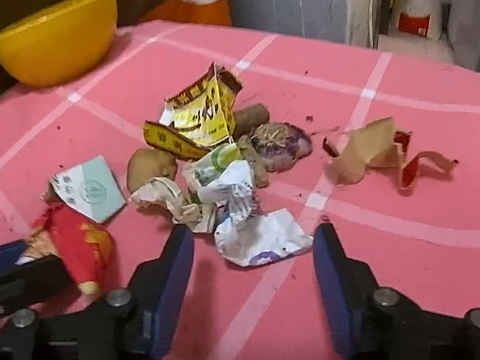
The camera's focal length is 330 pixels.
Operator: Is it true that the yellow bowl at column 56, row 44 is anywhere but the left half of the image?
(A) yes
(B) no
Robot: B
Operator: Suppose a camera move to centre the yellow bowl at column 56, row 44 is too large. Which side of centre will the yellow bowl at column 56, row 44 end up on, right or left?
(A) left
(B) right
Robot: B
